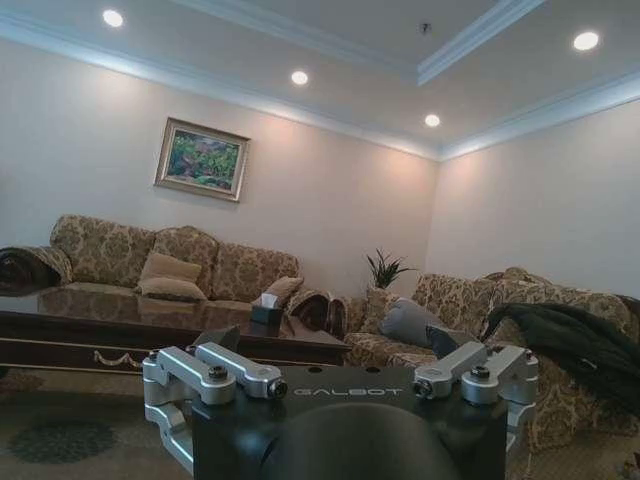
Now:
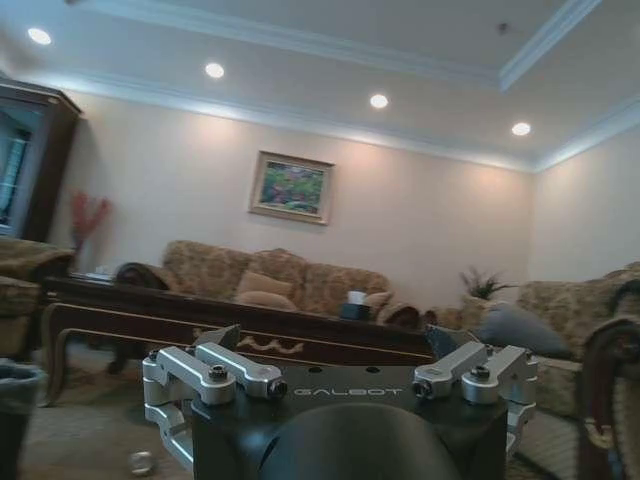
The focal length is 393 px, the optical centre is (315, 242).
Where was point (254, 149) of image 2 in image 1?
[161, 114]
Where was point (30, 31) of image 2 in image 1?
out of view
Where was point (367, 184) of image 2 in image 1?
[283, 162]
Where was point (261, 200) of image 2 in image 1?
[169, 172]
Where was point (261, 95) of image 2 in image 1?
[170, 54]
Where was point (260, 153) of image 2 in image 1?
[168, 120]
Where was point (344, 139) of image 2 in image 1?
[261, 112]
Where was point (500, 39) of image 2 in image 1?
[422, 37]
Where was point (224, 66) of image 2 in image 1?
[125, 15]
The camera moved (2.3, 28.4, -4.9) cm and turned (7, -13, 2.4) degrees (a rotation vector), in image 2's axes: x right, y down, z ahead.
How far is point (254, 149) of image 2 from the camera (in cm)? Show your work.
Match in image 1: (161, 114)
Lens distortion: small
Without the rotation = (161, 114) rotated by (-7, 13, -2.4) degrees = (256, 175)
Disparity in y = 175 − 149 = 26 px
Pixels from centre = 175 − 242 = -67 px
Depth = (focal length × move down − pixels from centre × move ahead) / disparity = (393 × 28.4 − (-67) × (-4.9)) / 26 = (11161.2 − 328.3) / 26 = 10832.9 / 26 = 416.6 cm
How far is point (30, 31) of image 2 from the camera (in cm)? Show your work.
Match in image 1: out of view, so can't triangulate
Depth by eye ≈ 352.1 cm
